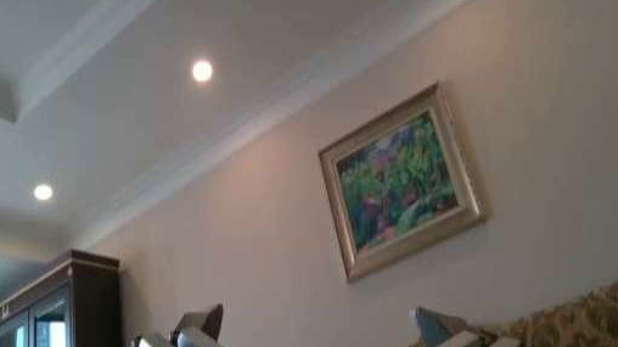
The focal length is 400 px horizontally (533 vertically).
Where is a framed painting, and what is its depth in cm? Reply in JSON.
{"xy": [400, 182], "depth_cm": 227.9}
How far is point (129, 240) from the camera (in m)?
3.17
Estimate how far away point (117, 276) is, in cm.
310.7
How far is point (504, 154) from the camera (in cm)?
206.9
